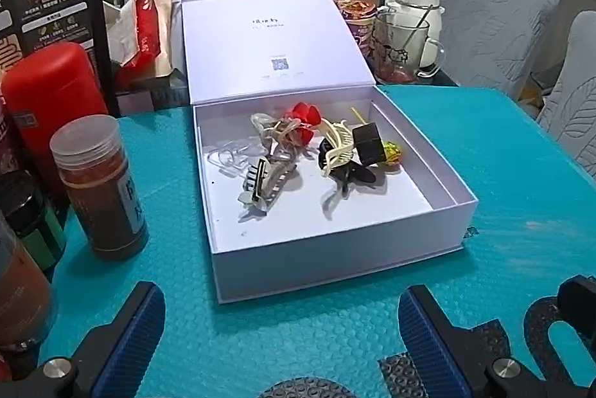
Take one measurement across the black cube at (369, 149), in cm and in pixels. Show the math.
True size ≈ 4.2 cm
Edges: (362, 125), (374, 164)
Size in pixels = √((374 − 362)² + (164 − 125)²) = 41 px
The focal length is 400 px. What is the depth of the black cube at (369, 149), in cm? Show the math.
Distance = focal length × true size ÷ size in pixels = 400 × 4.2 ÷ 41 = 41.0 cm
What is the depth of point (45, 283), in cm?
28.0
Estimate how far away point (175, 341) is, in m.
0.27
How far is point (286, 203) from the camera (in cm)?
38.4
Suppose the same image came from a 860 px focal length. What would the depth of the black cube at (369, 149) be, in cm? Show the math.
Distance = focal length × true size ÷ size in pixels = 860 × 4.2 ÷ 41 = 88.1 cm
